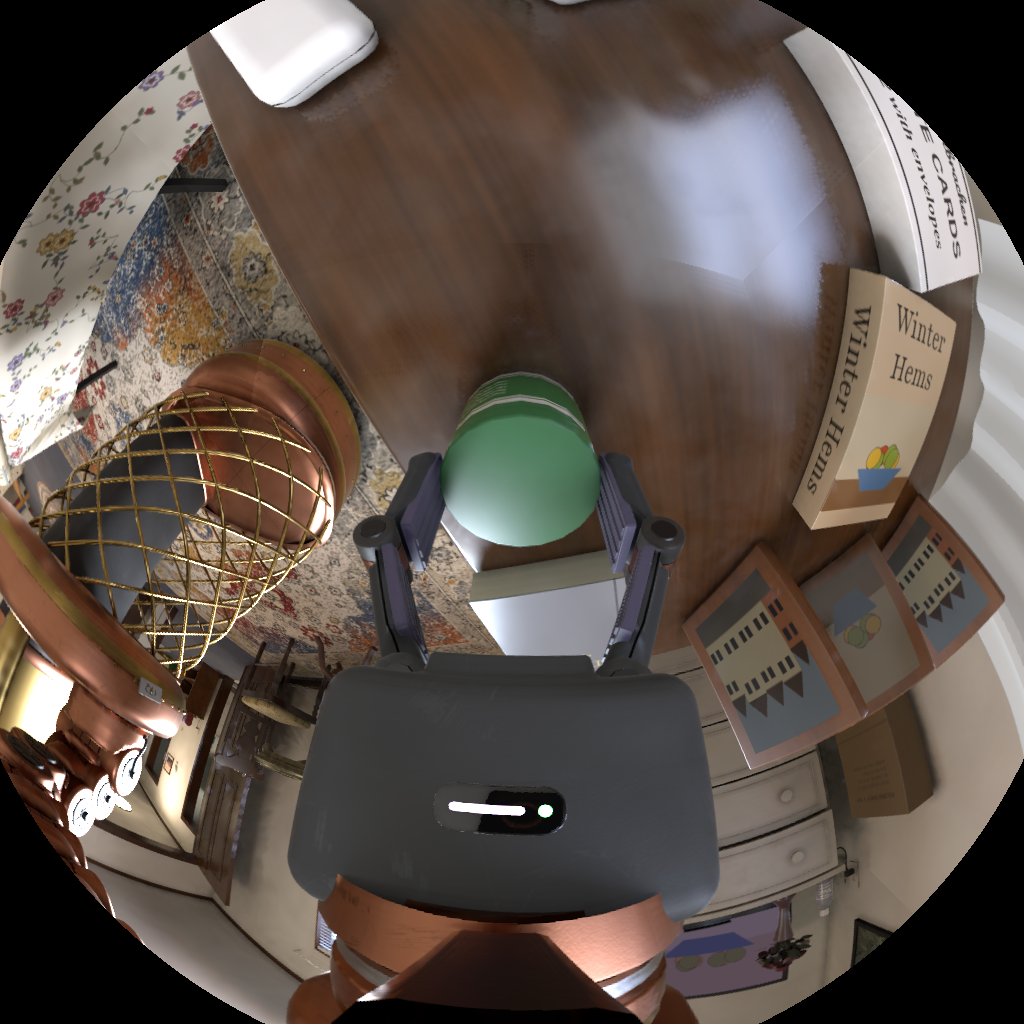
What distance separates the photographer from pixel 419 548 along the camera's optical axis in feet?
0.37

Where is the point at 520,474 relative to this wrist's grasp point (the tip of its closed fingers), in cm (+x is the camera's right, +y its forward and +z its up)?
(0.0, -0.5, 0.6)

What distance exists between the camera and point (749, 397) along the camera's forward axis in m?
0.15

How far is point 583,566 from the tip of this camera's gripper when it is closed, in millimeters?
113

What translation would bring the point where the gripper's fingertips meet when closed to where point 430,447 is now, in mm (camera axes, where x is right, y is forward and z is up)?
(-49, 50, 28)

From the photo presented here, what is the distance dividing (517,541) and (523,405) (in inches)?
2.45

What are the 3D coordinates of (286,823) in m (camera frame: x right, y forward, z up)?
(-1.520, 1.248, -2.099)

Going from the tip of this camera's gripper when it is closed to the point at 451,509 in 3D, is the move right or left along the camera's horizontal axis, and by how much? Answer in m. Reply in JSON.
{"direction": "left", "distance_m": 0.029}

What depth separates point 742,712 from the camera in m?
0.21

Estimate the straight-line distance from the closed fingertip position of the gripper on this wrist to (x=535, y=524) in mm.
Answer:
20

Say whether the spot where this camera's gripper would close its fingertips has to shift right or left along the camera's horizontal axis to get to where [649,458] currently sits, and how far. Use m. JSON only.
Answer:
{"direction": "right", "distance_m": 0.076}

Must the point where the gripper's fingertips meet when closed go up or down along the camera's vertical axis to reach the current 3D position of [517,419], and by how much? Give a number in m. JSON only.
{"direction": "up", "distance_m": 0.023}

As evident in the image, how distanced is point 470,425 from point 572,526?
6.2 centimetres

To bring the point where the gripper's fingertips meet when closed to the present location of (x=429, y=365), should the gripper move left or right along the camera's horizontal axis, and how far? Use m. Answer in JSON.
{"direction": "left", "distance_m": 0.044}

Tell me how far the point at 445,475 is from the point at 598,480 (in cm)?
6.0

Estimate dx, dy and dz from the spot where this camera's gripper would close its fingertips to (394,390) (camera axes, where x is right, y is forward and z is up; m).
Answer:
(-0.064, 0.028, 0.055)

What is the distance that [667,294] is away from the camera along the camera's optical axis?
0.12 m

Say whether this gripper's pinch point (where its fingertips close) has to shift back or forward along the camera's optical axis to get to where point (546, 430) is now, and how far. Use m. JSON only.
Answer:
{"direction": "back", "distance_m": 0.018}

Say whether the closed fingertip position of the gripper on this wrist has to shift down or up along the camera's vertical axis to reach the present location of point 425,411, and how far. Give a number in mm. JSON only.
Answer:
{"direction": "up", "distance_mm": 44}

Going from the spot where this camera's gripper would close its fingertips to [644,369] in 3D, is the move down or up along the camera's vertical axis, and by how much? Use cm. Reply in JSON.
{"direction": "up", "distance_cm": 6.2}
